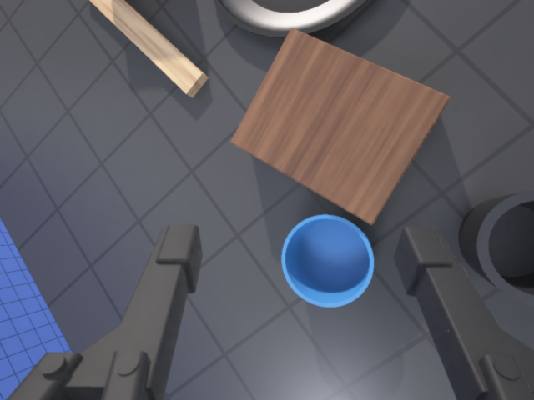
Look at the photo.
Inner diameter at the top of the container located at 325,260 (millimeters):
47
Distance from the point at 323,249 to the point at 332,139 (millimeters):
72
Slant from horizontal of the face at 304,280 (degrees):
86
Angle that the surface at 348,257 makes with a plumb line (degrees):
90
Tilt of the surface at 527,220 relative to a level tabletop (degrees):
0
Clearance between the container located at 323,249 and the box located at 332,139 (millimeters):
4
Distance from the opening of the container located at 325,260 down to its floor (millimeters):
28
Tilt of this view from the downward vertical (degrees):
19
